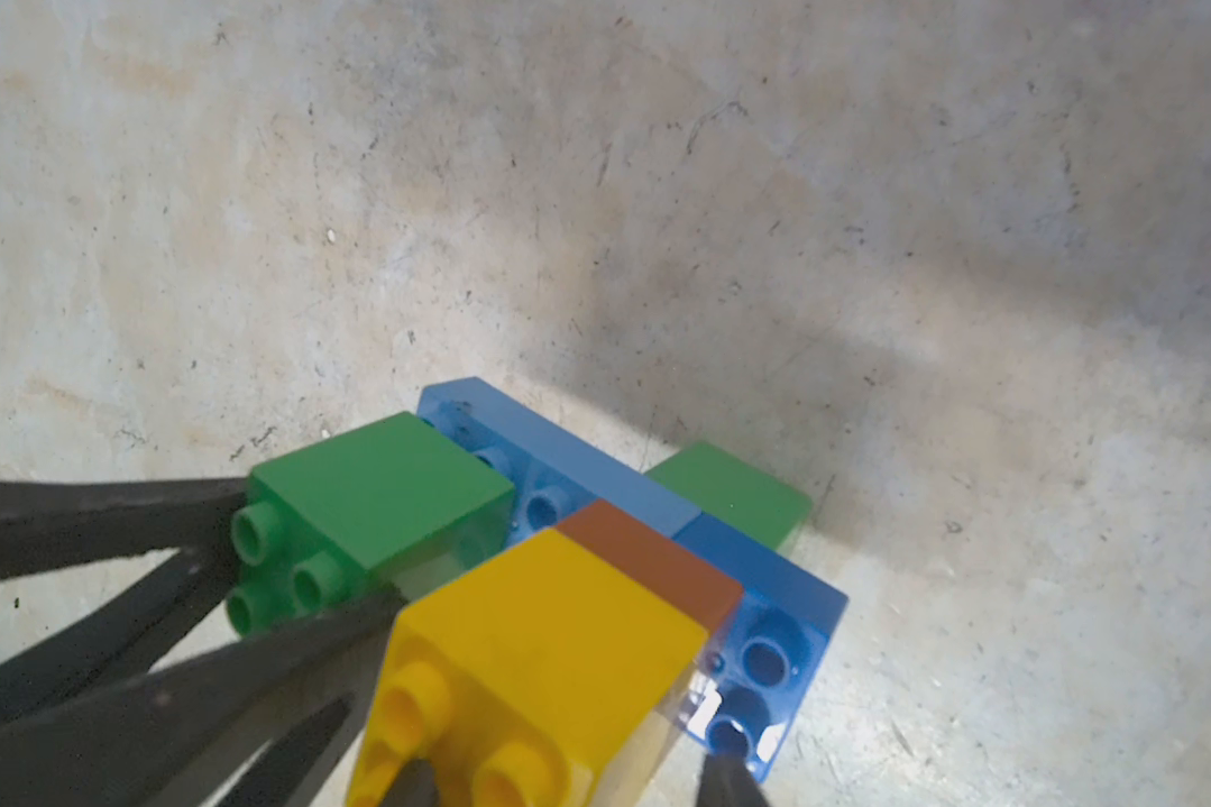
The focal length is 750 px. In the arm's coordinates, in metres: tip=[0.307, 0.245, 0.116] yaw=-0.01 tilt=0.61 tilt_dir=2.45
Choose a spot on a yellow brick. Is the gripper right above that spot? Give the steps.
Yellow brick: at (542, 631)
Going straight down, the gripper lands at: (586, 773)
Gap right in the picture: about -0.005 m
Gap up in the picture: about 0.017 m
Picture right, in the arm's axes = (cos(yaw), sin(yaw)) = (cos(-0.01), sin(-0.01)) = (1.000, -0.010)
Picture up, in the arm's axes = (-sin(yaw), cos(yaw)) = (0.010, 1.000)
Move = gap right * picture right + gap up * picture up = -0.005 * (1.000, -0.010) + 0.017 * (0.010, 1.000) = (-0.005, 0.017) m
Goal = tip + move = (0.307, 0.245) + (-0.005, 0.017) = (0.302, 0.262) m
Distance to move = sqrt((-0.005)^2 + 0.017^2) = 0.018 m
Lined up (within 0.02 m)? 0.018 < 0.02, so yes
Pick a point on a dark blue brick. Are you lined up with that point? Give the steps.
Dark blue brick: at (777, 596)
Going straight down, the gripper lands at: (586, 773)
Gap right in the picture: about 0.013 m
Gap up in the picture: about 0.008 m
Picture right, in the arm's axes = (cos(yaw), sin(yaw)) = (cos(-0.01), sin(-0.01)) = (1.000, -0.010)
Picture up, in the arm's axes = (-sin(yaw), cos(yaw)) = (0.010, 1.000)
Move = gap right * picture right + gap up * picture up = 0.013 * (1.000, -0.010) + 0.008 * (0.010, 1.000) = (0.013, 0.008) m
Goal = tip + move = (0.307, 0.245) + (0.013, 0.008) = (0.320, 0.253) m
Distance to move = sqrt(0.013^2 + 0.008^2) = 0.015 m
Lined up (within 0.02 m)? 0.015 < 0.02, so yes
